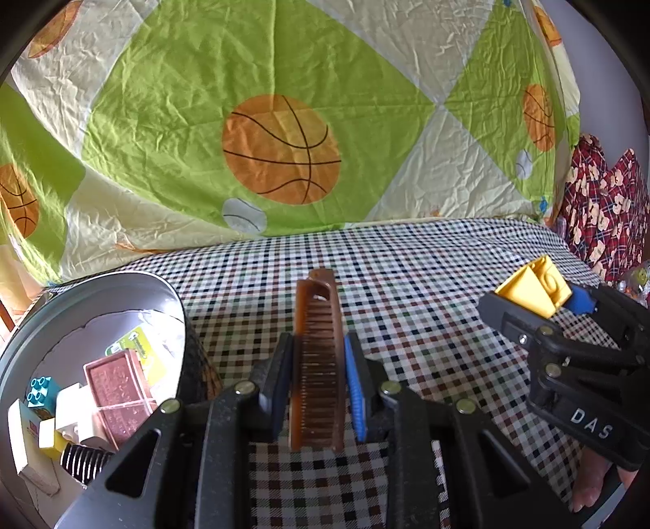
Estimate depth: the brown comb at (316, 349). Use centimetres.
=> About 11.8 cm
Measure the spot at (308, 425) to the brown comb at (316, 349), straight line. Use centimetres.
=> About 3.7 cm
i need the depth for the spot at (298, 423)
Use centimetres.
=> About 9.7 cm
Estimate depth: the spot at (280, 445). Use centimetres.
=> About 12.9 cm
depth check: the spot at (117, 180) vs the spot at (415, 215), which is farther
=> The spot at (415, 215)
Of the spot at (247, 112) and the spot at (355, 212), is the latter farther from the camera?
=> Yes
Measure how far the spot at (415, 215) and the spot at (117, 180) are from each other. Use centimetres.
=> About 48.6 cm
